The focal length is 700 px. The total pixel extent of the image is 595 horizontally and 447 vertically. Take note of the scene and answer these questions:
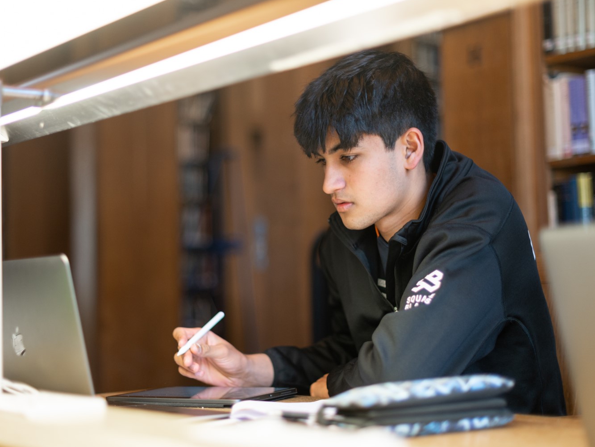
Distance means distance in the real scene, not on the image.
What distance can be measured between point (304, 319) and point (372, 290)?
4136 millimetres

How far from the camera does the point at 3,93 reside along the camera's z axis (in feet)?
3.78

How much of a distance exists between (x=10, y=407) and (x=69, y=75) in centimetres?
63

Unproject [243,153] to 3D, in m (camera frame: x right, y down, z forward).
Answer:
(-0.46, -0.60, 5.98)

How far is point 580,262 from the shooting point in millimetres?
655

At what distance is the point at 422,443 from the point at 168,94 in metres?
0.95

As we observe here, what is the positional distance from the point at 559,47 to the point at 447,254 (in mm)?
1677

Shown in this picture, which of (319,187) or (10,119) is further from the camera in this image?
(319,187)

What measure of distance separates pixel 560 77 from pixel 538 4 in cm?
28

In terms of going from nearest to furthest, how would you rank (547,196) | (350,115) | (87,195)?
(350,115), (547,196), (87,195)

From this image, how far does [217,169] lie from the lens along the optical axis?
5934 mm

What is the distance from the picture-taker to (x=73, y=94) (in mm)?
1333

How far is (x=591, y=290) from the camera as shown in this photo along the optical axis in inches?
25.6

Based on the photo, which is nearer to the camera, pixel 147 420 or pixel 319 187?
pixel 147 420

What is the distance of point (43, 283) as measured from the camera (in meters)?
1.14

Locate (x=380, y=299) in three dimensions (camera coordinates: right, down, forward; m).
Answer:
(0.18, 0.17, 1.57)

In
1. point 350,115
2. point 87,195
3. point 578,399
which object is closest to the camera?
point 578,399

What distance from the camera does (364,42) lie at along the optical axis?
3.71ft

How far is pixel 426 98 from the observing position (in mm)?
1577

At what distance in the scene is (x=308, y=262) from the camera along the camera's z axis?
5545 mm

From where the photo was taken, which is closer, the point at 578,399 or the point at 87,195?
the point at 578,399

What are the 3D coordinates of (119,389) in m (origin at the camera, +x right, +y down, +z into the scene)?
(-0.98, 0.92, 3.87)

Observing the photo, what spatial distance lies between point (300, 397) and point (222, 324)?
14.9ft
